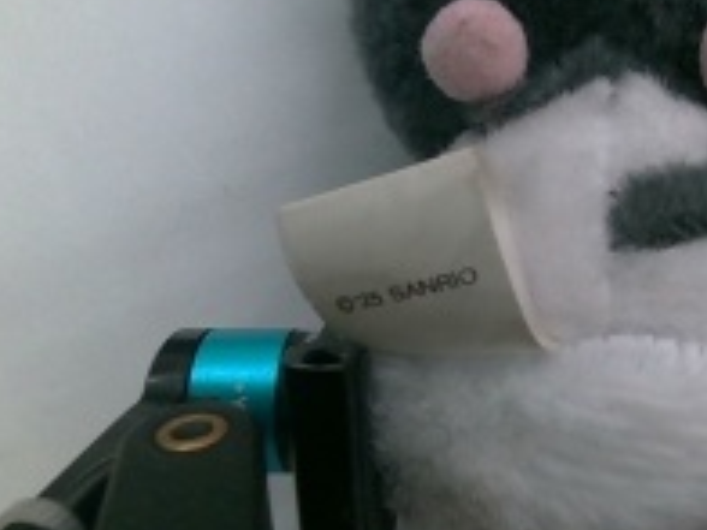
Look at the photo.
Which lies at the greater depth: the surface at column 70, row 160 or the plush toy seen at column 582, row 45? the surface at column 70, row 160
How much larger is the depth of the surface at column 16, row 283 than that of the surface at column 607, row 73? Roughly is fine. 6 cm
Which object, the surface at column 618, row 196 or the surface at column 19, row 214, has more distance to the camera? the surface at column 19, row 214
